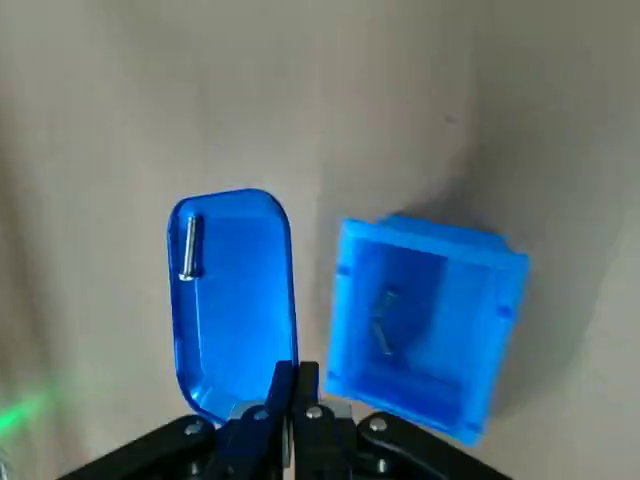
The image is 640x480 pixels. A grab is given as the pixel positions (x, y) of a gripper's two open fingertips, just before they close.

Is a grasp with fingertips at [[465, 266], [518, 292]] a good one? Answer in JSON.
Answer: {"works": false, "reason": "off_balance"}

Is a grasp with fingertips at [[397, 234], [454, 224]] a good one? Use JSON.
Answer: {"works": false, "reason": "too_narrow"}

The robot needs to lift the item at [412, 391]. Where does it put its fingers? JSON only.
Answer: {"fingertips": [[461, 344], [514, 360]]}

